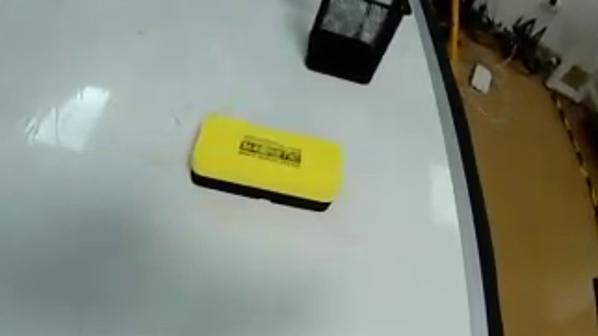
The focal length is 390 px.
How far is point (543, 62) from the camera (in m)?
2.44
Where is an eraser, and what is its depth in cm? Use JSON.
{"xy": [268, 160], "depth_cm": 28.2}
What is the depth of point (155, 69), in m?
0.33
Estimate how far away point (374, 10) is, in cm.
32.7
